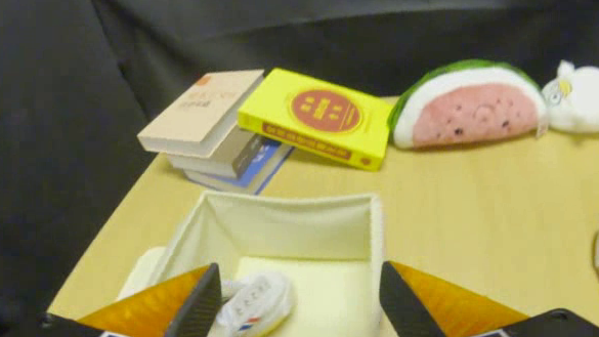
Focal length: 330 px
Input: Can you tell if the table at x=513, y=219 is more than 30 centimetres away from the camera?
Output: Yep
Input: Point x=265, y=241 — depth? Answer in cm. Roughly is fine. Leave out the unit.
Output: 40
Input: Depth-wise, which is further back, point x=468, y=69 or point x=208, y=184?
Output: point x=208, y=184
Input: What distance separates point x=285, y=158 from the table at x=513, y=219? Answer in cm. Roughly is fine. Leave out the unit.
Output: 43
Input: closer one? point x=424, y=185 / point x=436, y=8
Output: point x=424, y=185
Input: Which object, point x=285, y=158 or point x=501, y=158, has more distance to the camera?
Output: point x=285, y=158
Input: What is the distance between point x=501, y=158 and point x=424, y=185, measured point to point? Answer in cm. Roughly is fine. Leave out the unit.
Output: 17
